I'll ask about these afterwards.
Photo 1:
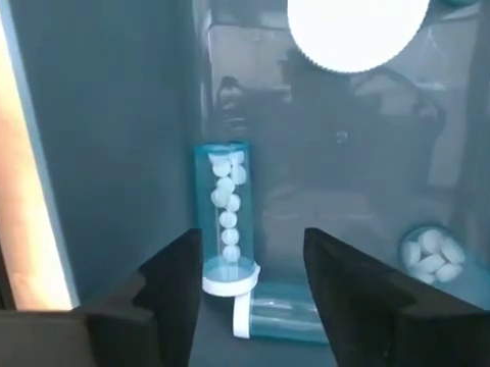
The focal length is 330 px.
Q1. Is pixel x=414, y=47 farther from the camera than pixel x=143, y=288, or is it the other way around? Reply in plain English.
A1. As for pixel x=414, y=47 and pixel x=143, y=288, the farther away is pixel x=414, y=47.

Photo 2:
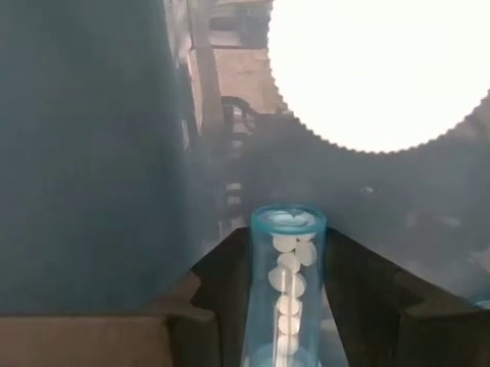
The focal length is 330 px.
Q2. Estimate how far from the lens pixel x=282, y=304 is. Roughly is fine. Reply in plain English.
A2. Relative to the camera, pixel x=282, y=304 sits at a depth of 0.10 m.

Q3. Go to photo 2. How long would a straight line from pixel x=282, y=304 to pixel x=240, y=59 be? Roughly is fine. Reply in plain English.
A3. As the crow flies, pixel x=282, y=304 to pixel x=240, y=59 is 0.07 m.

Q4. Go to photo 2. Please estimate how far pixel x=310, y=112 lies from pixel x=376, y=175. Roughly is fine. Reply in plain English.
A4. Measured point to point, pixel x=310, y=112 and pixel x=376, y=175 are 0.03 m apart.

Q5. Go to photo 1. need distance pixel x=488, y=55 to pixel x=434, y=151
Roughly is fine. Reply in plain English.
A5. The segment joining pixel x=488, y=55 and pixel x=434, y=151 has a length of 0.04 m.

